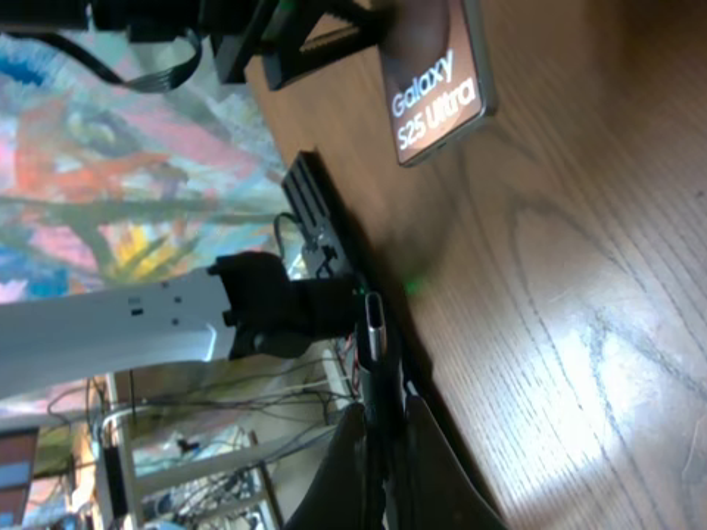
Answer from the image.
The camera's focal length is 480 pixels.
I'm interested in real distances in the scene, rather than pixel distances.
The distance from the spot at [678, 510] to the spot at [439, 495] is 31.4cm.
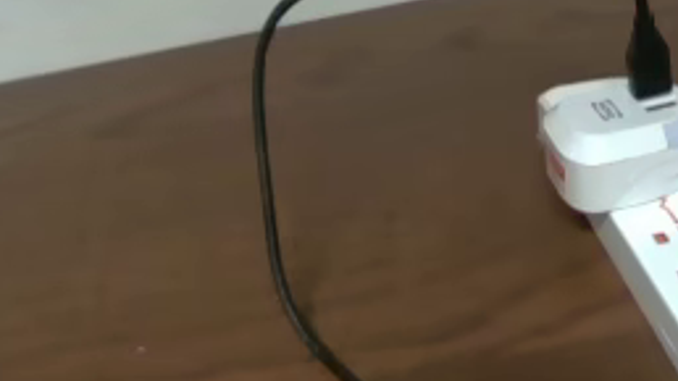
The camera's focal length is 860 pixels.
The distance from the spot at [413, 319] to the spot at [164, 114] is 25.0cm.
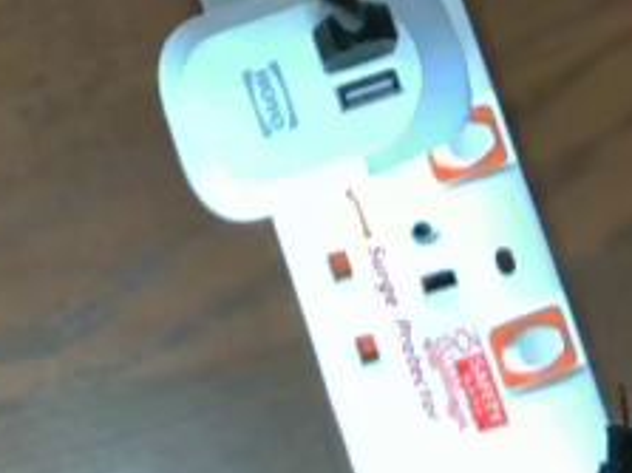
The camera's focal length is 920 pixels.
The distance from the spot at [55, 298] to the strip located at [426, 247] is 10.7cm.
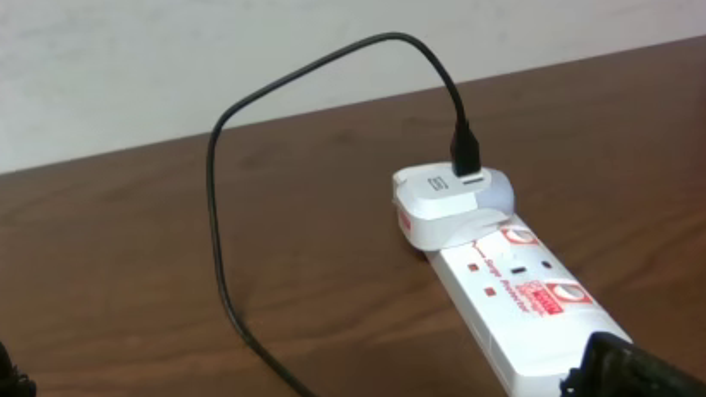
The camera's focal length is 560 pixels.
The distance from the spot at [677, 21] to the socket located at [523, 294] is 49.3cm.
